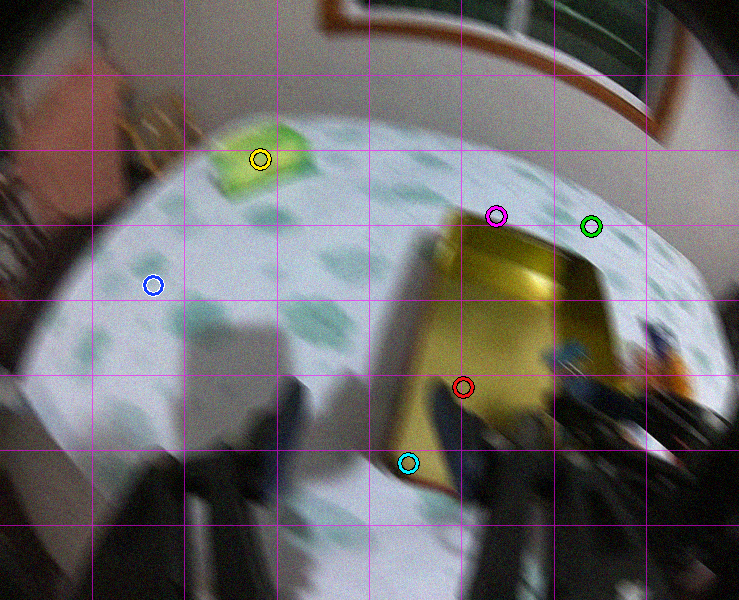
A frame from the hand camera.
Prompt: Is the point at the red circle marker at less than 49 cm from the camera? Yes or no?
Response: Yes.

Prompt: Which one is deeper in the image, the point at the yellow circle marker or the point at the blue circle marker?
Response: It would be the point at the yellow circle marker.

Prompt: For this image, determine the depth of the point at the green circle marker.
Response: 35.7 cm, roughly.

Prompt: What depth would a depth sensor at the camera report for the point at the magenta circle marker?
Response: 33.4 cm from the camera.

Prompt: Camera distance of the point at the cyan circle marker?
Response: Around 17.5 cm.

